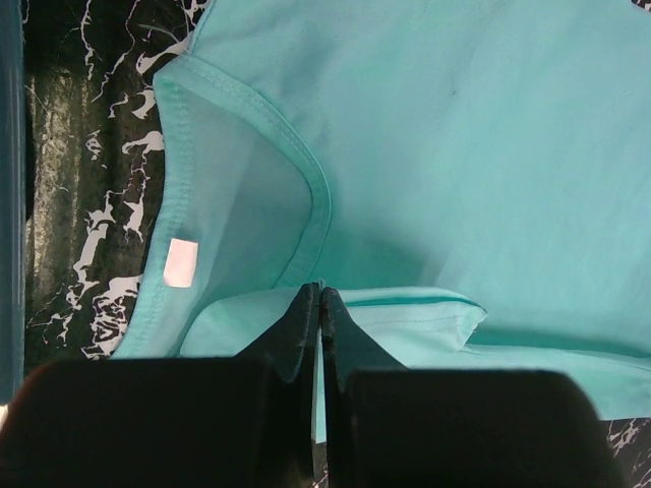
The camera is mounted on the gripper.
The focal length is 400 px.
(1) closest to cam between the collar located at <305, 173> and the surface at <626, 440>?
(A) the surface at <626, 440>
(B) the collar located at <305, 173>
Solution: B
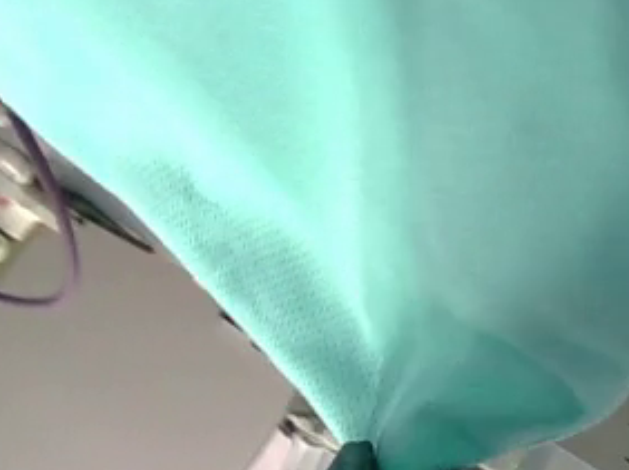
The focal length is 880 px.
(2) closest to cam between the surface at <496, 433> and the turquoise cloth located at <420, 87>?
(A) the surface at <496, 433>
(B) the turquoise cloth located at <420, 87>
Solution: B
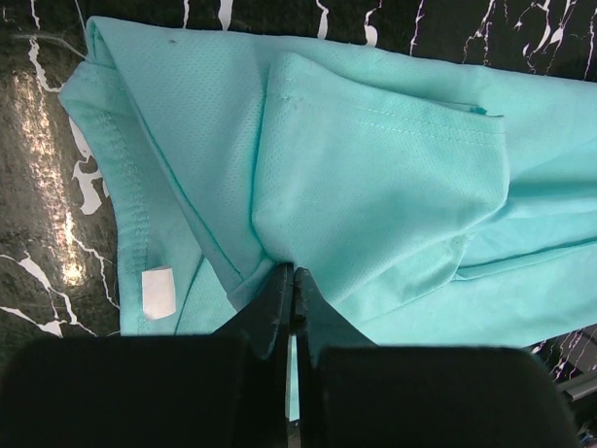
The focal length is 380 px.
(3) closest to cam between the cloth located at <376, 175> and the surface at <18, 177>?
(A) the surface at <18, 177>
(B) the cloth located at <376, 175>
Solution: A
